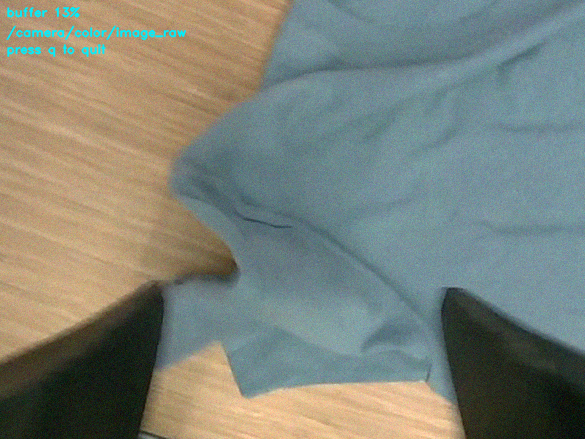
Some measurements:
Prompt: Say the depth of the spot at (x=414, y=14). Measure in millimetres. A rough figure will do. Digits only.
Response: 329

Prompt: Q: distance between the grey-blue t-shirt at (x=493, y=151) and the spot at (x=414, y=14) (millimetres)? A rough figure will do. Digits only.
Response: 101

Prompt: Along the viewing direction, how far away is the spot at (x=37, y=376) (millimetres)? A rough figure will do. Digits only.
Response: 86

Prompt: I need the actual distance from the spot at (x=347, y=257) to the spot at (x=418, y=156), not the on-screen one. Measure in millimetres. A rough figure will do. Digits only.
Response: 79

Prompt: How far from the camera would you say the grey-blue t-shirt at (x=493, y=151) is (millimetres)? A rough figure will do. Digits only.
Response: 339

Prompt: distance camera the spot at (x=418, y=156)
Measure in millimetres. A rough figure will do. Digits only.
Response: 337

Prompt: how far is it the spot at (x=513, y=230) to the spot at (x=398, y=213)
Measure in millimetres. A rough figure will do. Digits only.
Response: 79

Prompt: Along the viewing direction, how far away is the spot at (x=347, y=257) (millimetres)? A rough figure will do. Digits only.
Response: 341

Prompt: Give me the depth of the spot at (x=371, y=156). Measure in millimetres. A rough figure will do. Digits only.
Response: 336

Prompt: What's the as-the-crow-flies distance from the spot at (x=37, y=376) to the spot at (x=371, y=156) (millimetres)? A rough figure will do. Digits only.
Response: 274

